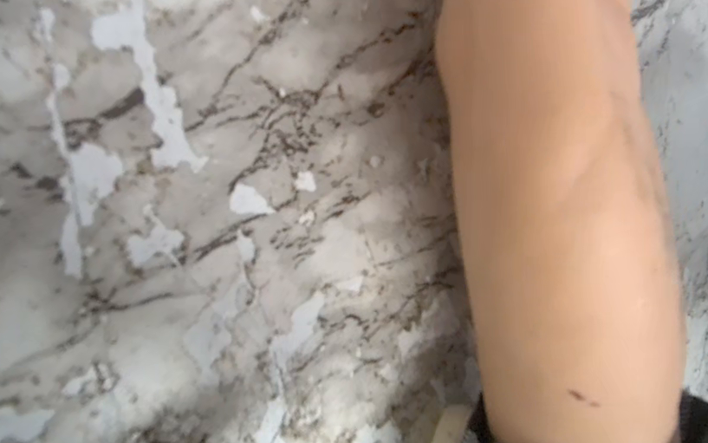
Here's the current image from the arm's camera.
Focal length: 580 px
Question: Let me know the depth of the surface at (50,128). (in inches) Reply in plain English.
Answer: Along the camera's viewing axis, the surface at (50,128) is 3.2 in out.

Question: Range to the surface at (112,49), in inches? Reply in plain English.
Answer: Along the camera's viewing axis, the surface at (112,49) is 3.4 in out.

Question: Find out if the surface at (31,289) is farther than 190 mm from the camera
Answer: No.

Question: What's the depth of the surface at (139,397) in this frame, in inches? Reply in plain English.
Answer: In camera coordinates, the surface at (139,397) has a depth of 3.8 in.

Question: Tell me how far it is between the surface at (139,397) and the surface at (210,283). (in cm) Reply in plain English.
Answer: The segment joining the surface at (139,397) and the surface at (210,283) has a length of 2.2 cm.

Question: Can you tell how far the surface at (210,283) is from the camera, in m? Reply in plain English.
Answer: The surface at (210,283) sits 0.105 m from the camera.

